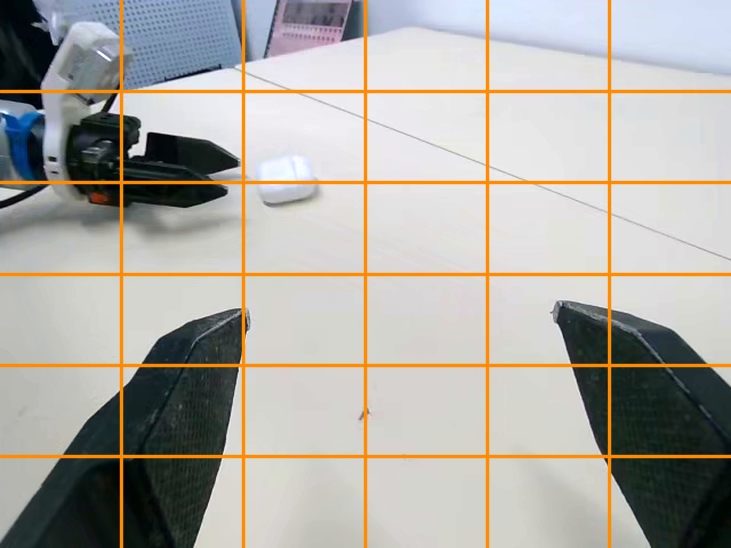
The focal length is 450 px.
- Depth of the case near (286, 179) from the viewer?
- 34.4 cm
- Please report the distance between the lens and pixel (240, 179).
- 37.9 cm
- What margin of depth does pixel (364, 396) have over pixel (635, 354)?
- 11.9 cm
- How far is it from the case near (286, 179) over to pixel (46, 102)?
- 16.2 cm
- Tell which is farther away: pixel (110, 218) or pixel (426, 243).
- Pixel (110, 218)
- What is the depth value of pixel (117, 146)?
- 30.7 cm
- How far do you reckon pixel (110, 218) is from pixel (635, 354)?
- 36.3 cm
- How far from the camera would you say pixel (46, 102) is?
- 28.5 cm
